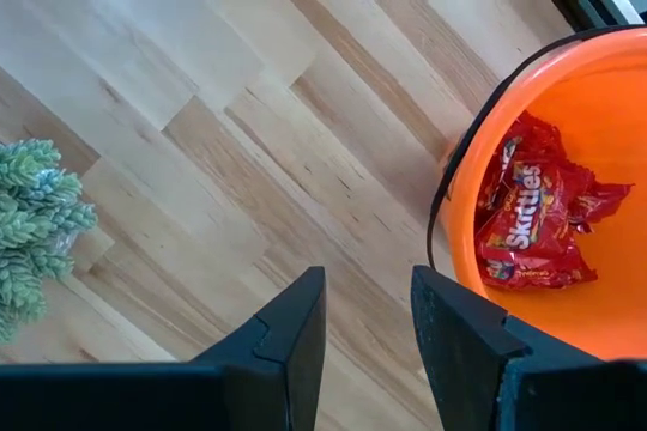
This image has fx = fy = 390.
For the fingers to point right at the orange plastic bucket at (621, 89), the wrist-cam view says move up.
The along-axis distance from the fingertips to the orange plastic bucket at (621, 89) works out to 12.7 cm.
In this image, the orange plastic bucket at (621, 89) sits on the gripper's right.
